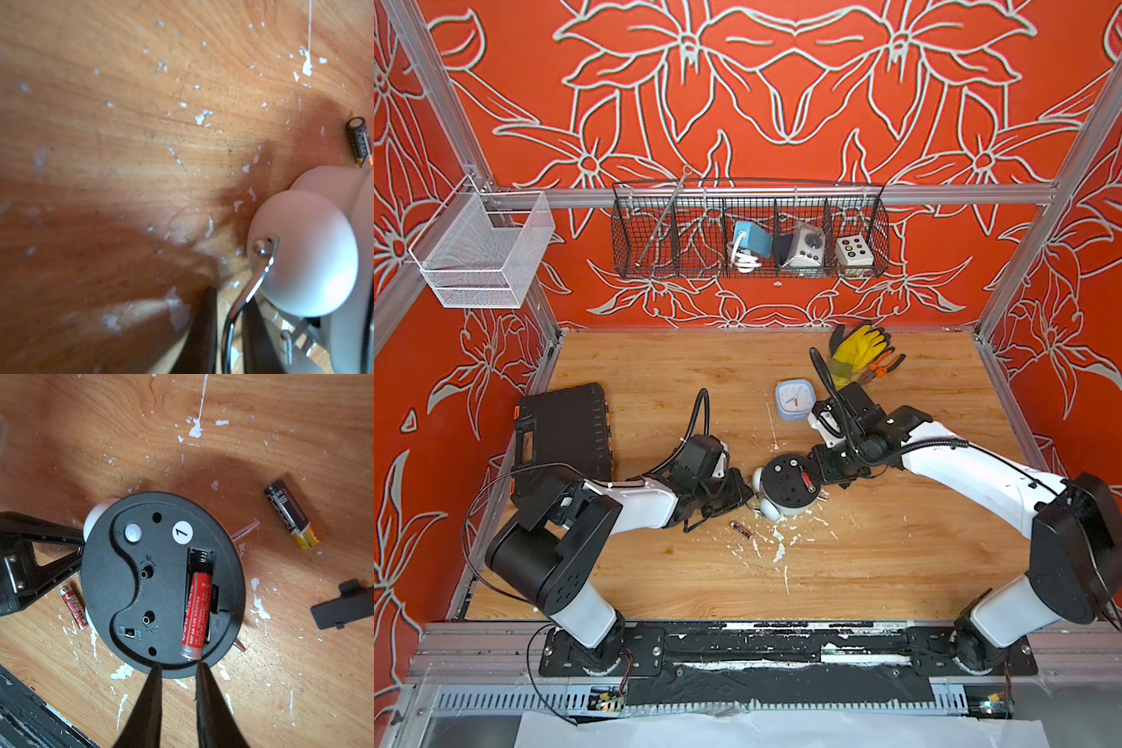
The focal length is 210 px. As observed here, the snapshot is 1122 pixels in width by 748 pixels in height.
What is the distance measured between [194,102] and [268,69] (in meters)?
0.048

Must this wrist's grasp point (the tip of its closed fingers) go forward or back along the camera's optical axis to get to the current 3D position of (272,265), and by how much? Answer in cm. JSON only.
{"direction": "back", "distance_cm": 1.9}

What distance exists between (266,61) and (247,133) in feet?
0.115

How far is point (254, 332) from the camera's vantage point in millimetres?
67

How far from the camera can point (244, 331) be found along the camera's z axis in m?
0.071

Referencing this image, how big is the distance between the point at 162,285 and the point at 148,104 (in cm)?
6.1

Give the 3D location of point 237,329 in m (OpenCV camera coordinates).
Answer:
(0.028, 0.072, 0.112)

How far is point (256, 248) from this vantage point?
0.253 feet

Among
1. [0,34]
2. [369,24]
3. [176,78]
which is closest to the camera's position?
[0,34]

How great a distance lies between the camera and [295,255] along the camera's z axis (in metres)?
0.070

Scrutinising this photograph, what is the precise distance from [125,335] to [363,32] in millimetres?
248

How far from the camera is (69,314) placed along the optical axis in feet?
0.229

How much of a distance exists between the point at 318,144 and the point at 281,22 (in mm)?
75

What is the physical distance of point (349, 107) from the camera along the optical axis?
149 mm

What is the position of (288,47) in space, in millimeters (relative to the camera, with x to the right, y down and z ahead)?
(54, -70, 101)

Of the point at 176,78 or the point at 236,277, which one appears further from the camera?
the point at 236,277

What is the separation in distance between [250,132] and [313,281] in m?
0.064

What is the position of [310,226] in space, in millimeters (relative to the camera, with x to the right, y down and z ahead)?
(45, 14, 69)

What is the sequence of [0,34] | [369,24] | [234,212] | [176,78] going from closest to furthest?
1. [0,34]
2. [176,78]
3. [234,212]
4. [369,24]

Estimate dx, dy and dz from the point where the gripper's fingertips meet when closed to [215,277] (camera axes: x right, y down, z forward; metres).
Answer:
(-0.006, -0.009, 0.003)

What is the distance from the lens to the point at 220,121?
8.7cm

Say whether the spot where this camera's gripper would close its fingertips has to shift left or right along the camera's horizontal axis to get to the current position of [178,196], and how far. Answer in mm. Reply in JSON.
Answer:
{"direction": "left", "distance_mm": 23}

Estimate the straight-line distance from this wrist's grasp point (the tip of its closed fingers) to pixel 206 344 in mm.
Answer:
30

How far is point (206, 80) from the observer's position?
0.081m

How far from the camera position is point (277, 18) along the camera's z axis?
0.311ft

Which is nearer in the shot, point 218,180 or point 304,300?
point 304,300
